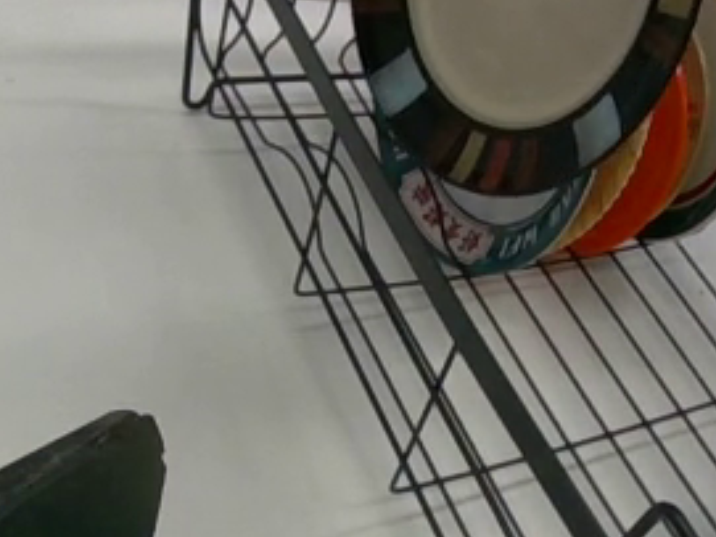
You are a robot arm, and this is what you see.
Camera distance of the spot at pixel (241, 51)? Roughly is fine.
around 683mm
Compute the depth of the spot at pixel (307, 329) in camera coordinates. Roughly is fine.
around 539mm
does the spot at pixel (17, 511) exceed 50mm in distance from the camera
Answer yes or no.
yes
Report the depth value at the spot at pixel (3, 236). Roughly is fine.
around 529mm
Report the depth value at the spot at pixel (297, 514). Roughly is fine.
around 464mm
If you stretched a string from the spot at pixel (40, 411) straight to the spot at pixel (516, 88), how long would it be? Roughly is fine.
around 261mm
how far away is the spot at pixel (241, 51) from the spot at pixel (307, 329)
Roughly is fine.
around 228mm
